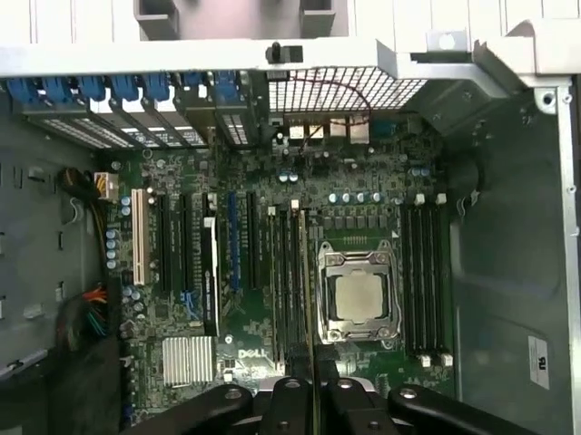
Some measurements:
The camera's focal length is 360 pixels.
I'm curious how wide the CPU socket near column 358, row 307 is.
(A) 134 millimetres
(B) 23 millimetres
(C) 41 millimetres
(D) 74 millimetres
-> D
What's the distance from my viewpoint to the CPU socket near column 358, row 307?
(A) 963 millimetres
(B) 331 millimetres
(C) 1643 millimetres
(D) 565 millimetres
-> B
